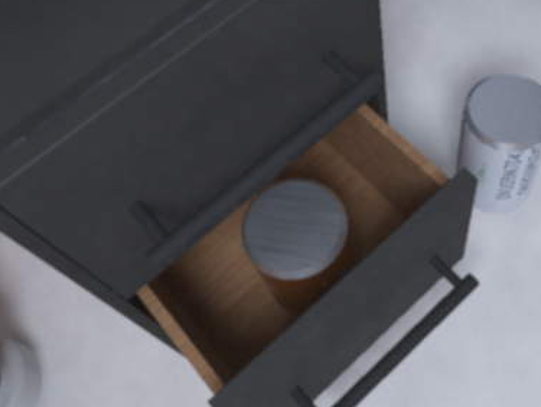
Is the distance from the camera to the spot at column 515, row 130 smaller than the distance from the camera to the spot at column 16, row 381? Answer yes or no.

Yes

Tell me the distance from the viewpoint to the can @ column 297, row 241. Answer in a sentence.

The range from the camera to the can @ column 297, row 241 is 18.2 inches.

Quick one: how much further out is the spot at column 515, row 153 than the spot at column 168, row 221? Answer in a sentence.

Relative to the camera, the spot at column 515, row 153 is deeper than the spot at column 168, row 221 by 3.2 inches.

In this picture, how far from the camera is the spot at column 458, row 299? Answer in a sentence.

Seen from the camera, the spot at column 458, row 299 lies at a depth of 18.1 inches.

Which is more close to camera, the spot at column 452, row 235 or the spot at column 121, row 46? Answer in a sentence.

Between the spot at column 121, row 46 and the spot at column 452, row 235, the nearer to the camera turns out to be the spot at column 121, row 46.

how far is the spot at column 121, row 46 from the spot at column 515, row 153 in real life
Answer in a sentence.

Going straight from the spot at column 515, row 153 to the spot at column 121, row 46 covers 11.6 inches.

